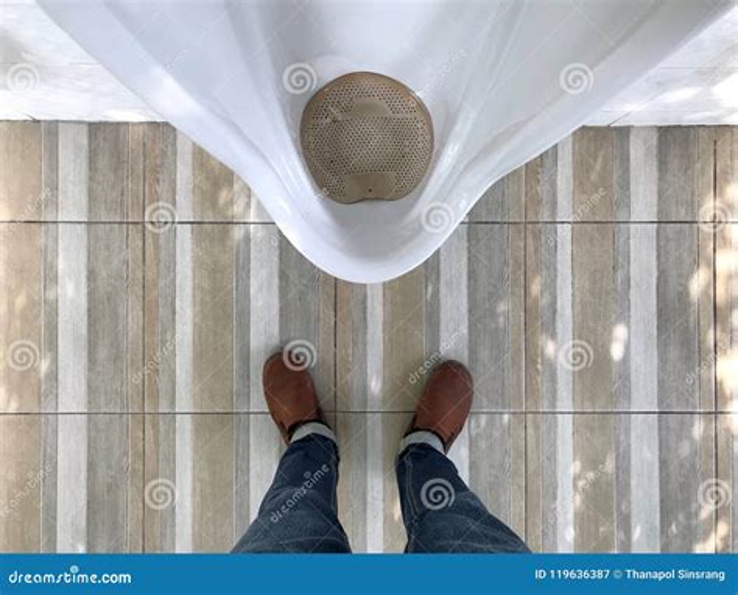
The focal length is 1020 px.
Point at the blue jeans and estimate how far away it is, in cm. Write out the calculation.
Location: (421, 506)
Edges: (265, 500), (527, 547)
Apparent span = √((527 - 265)² + (547 - 500)²) = 266 px
Physical span ≈ 42.0 cm
Distance = focal length × physical span / apparent span = 1020 × 42.0 / 266 = 161.1 cm
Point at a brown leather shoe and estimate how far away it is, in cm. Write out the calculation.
Location: (290, 394)
Edges: (276, 354), (299, 426)
Apparent span = √((299 - 276)² + (426 - 354)²) = 76 px
Physical span ≈ 13.2 cm
Distance = focal length × physical span / apparent span = 1020 × 13.2 / 76 = 177.2 cm
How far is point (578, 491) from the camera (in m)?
1.848
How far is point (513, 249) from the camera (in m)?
1.828
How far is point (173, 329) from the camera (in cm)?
182.3
